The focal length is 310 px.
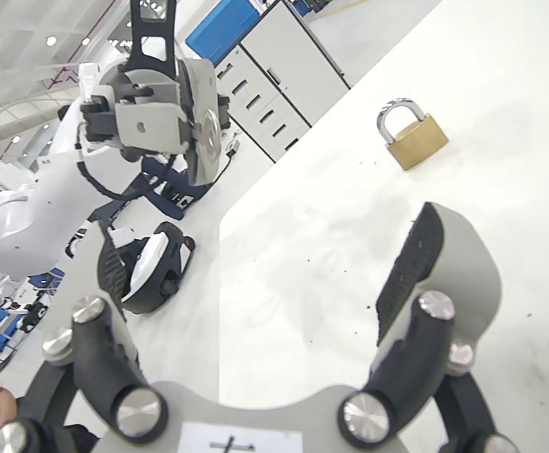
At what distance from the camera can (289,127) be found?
228.4cm

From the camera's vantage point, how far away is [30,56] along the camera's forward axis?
4516mm

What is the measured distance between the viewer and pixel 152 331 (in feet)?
7.910

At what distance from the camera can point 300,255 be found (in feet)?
1.135

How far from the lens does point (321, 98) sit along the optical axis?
7.239 feet

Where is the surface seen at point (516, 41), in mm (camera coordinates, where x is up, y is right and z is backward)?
(181, 239, -296)

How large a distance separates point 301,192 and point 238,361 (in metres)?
0.229

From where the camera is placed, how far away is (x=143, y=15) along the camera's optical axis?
20.7 cm

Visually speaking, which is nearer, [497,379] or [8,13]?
[497,379]

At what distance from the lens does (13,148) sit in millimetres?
4898

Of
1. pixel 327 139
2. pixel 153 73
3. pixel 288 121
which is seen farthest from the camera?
pixel 288 121

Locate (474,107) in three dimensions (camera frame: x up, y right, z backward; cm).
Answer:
(11.1, 18.6, -28.7)

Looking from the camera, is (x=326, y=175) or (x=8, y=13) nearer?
(x=326, y=175)

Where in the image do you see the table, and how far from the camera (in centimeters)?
(534, 73), 25.7 centimeters

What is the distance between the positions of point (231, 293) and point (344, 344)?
0.199 meters

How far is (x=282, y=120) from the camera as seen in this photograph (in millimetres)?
2258

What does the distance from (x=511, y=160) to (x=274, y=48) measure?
85.13 inches

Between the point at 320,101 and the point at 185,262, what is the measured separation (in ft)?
5.799
